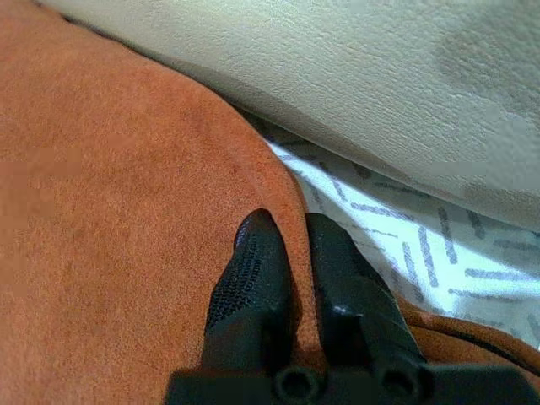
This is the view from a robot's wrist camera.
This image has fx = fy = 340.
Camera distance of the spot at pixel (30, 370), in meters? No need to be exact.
0.10 m
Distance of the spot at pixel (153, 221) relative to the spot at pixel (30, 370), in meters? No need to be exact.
0.06 m
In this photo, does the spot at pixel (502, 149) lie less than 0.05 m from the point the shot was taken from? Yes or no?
no
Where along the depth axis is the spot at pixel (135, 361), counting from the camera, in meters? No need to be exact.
0.09 m
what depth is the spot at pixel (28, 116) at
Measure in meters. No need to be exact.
0.14 m
